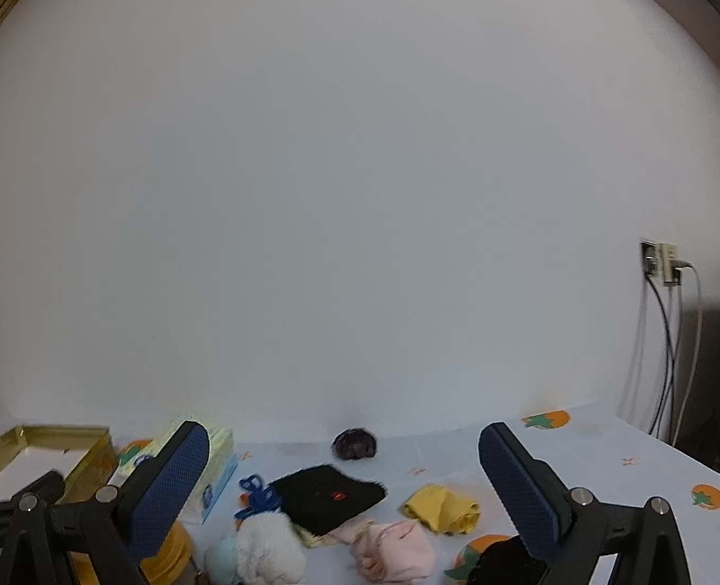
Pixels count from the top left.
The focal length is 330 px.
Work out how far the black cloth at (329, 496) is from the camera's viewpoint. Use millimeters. Somewhere near 270 mm.
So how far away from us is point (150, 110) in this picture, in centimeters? Roughly 39.8 cm from the viewpoint.
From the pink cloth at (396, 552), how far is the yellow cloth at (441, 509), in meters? Approximately 0.091 m.
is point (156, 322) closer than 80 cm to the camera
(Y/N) Y
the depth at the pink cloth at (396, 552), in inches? Close to 7.5 in.
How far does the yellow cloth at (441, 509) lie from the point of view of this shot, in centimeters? That's 26.3 cm.
